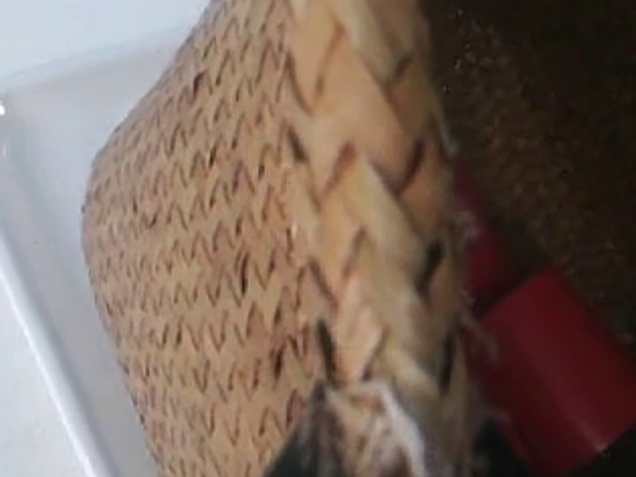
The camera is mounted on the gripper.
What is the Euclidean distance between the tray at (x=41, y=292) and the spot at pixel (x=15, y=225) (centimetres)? 2.7
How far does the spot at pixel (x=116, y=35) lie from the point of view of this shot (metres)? 0.406
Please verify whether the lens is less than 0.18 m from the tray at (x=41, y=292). No.
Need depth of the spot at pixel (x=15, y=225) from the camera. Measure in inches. 13.9
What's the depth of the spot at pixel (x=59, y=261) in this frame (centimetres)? 35.2
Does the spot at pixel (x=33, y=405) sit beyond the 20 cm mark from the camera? Yes.
